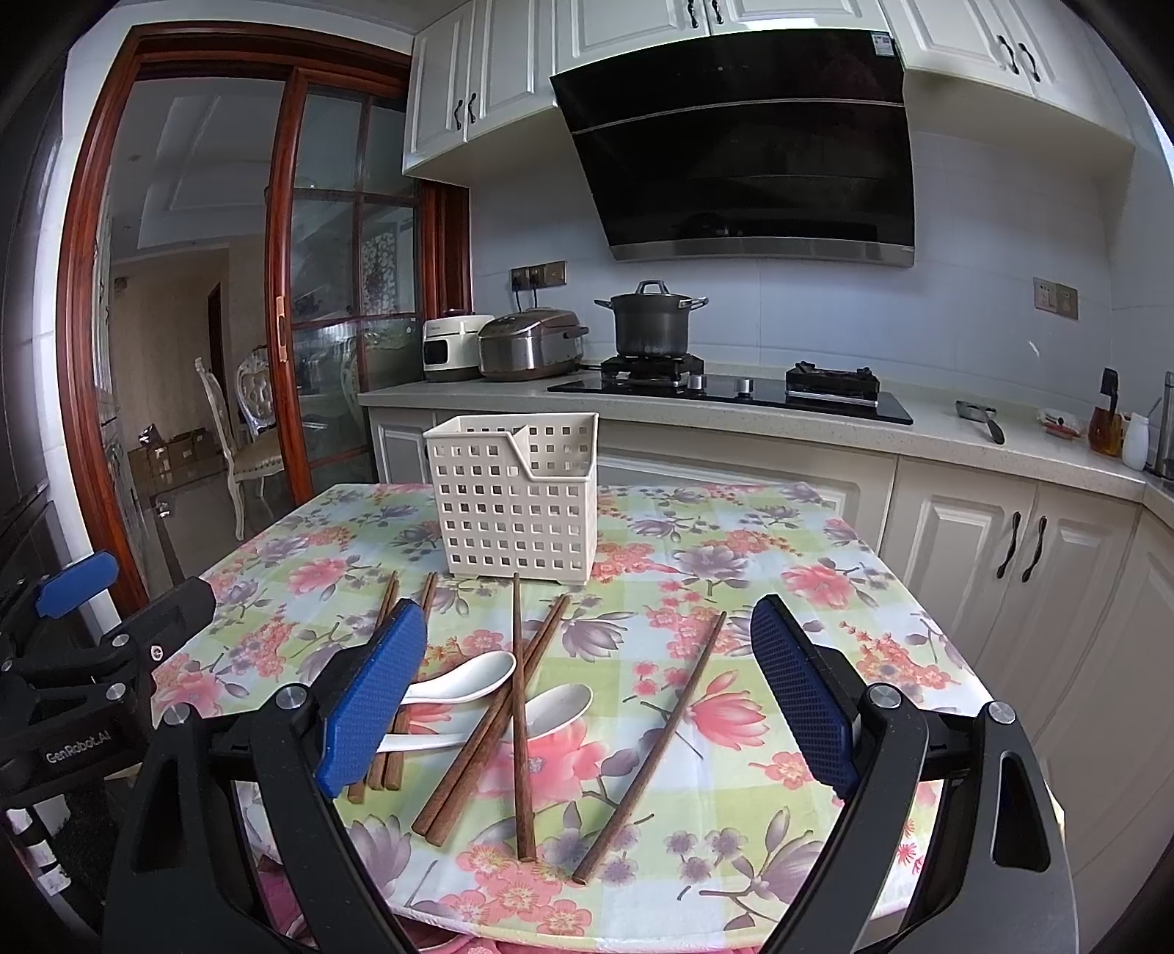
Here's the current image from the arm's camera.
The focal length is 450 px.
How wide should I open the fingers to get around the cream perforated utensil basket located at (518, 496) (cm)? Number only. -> 15.0
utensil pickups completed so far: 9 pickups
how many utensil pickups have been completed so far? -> 9 pickups have been completed so far.
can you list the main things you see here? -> there are wooden chopsticks, two white spoons, a holey plastic basket, a flowery tablecloth, a pot on the stove, a rice cooker and a black range hood.
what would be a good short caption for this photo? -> robot gripper tidying kitchen utensils
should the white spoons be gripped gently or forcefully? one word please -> gently
